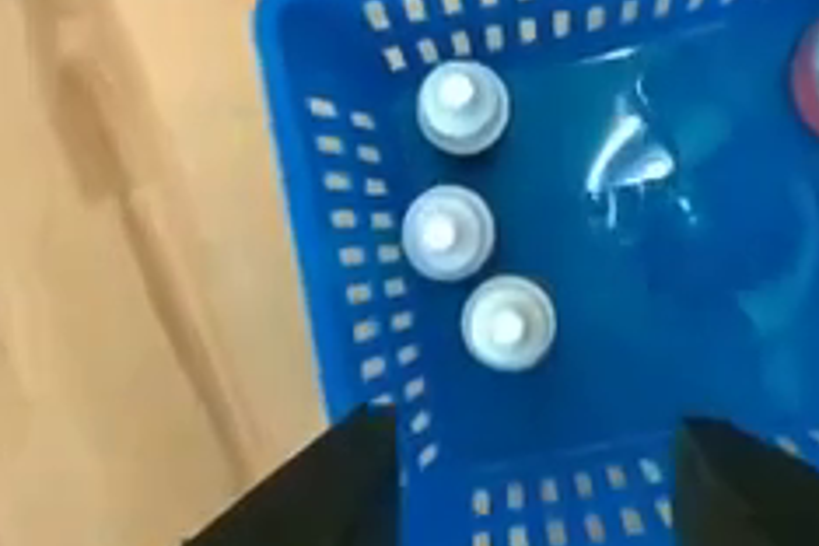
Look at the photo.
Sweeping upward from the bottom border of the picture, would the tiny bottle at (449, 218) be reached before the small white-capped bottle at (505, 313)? No.
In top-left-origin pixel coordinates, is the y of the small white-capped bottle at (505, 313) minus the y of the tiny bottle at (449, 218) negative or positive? Positive.
